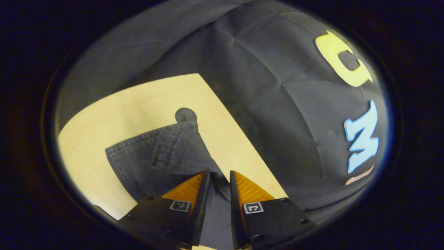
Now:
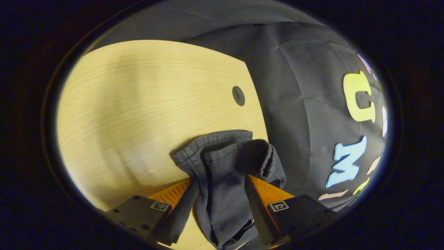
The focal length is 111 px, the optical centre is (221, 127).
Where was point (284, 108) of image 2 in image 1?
[266, 102]
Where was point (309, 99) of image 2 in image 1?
[289, 82]
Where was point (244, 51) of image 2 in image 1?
[205, 58]
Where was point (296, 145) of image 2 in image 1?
[295, 139]
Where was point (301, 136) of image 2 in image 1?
[297, 127]
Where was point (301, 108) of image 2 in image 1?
[284, 96]
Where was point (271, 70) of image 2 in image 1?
[236, 66]
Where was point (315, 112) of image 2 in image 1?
[302, 95]
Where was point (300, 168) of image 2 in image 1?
[310, 161]
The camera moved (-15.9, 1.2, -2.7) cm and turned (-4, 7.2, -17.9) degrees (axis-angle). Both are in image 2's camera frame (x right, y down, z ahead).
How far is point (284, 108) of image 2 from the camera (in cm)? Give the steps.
Match in image 1: (266, 102)
Lens distortion: too large to triangulate
Depth ≈ 52.7 cm
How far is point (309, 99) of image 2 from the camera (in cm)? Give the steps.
Match in image 1: (289, 82)
Lens distortion: too large to triangulate
Depth ≈ 42.9 cm
